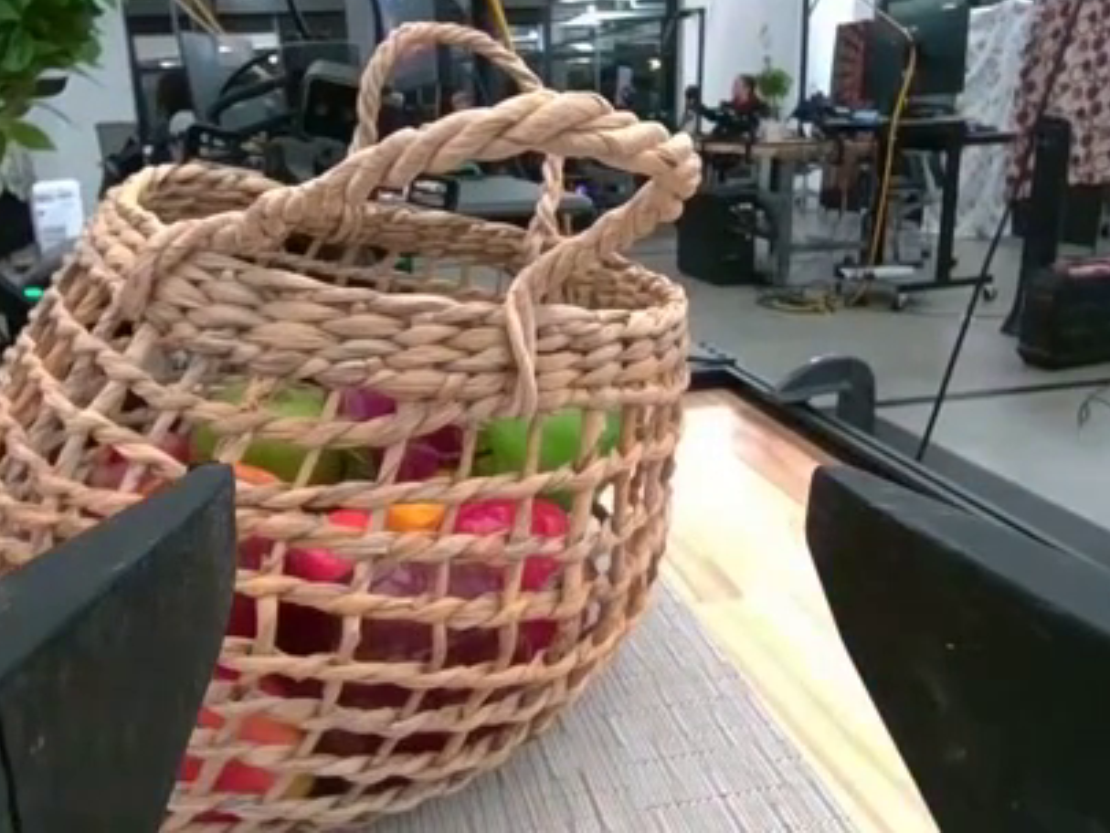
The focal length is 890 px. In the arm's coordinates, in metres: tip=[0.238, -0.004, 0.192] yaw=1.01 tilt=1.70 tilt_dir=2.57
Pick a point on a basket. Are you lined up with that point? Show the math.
Basket: pixel (324, 505)
Where the gripper would land, going straight down: below the picture
Offset right in the picture ≈ -0.052 m
Offset up in the picture ≈ 0.146 m
Picture right, in the arm's axes = (cos(yaw), sin(yaw)) = (cos(1.01), sin(1.01)) = (0.532, 0.847)
Picture up, in the arm's axes = (-sin(yaw), cos(yaw)) = (-0.847, 0.532)
Move = offset right × picture right + offset up × picture up = -0.052 × (0.532, 0.847) + 0.146 × (-0.847, 0.532) = (-0.151, 0.034) m
Target = tip + move = (0.238, -0.004) + (-0.151, 0.034) = (0.087, 0.030) m
Distance to move = √((-0.151)² + 0.034²) = 0.155 m
Lined up (within 0.02 m)? 0.155 ≥ 0.02, so no
